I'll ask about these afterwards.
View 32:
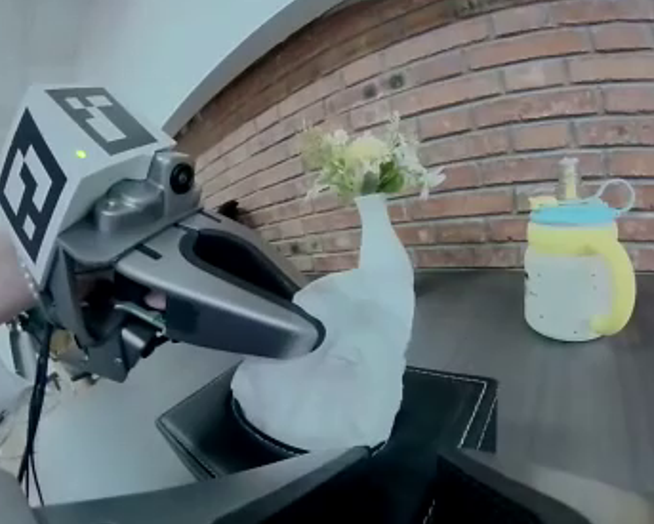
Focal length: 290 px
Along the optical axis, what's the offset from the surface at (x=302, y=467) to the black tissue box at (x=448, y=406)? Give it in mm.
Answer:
around 43 millimetres
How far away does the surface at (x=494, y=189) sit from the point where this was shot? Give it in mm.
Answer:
around 523 millimetres
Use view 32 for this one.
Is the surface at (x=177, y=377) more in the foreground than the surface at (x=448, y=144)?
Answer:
yes
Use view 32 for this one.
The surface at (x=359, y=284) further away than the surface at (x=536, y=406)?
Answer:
no
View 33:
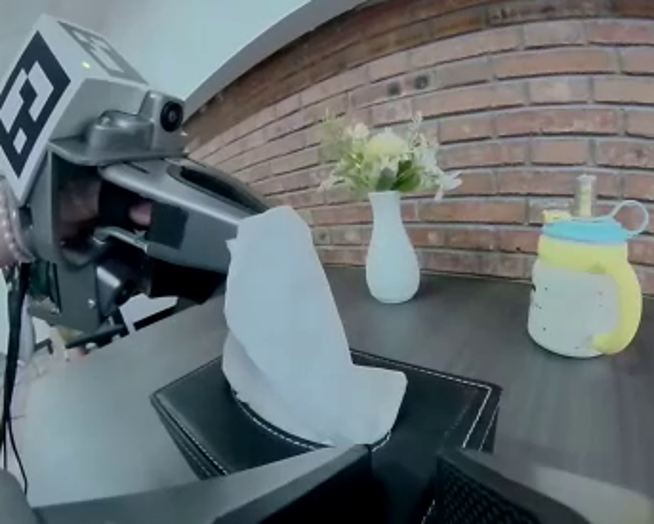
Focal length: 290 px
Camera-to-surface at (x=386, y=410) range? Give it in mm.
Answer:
around 122 millimetres
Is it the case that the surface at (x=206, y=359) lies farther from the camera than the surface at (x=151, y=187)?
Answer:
yes
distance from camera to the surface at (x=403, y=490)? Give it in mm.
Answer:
around 89 millimetres
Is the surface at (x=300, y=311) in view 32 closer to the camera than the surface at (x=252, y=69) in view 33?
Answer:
yes
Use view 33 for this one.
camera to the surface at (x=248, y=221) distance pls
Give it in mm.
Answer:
around 137 millimetres
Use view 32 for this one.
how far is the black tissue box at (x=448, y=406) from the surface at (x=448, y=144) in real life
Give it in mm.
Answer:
around 582 millimetres
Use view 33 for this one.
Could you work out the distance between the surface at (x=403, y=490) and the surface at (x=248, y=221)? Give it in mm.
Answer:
around 133 millimetres
